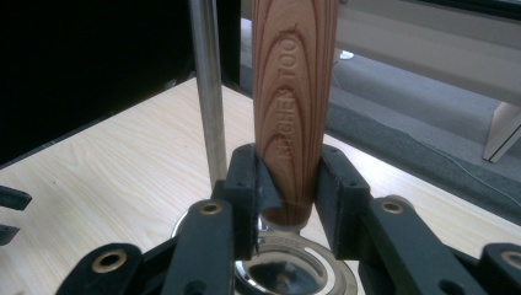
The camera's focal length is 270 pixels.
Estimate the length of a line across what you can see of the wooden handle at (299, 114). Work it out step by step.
True size ≈ 2.3 cm
Endpoints: (254, 114), (325, 114)
Apparent size = 325 - 254 = 71 px
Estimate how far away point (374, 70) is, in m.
1.802
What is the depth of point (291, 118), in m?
0.084
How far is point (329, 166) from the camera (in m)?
0.086
